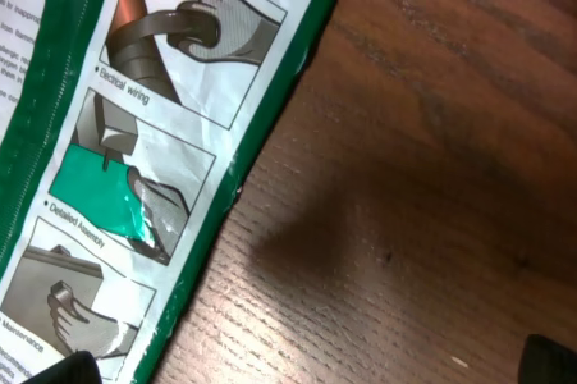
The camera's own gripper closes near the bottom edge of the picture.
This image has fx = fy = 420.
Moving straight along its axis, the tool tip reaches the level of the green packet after 2.4 inches.
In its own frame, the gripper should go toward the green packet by 2.6 inches left and 2.0 inches up.
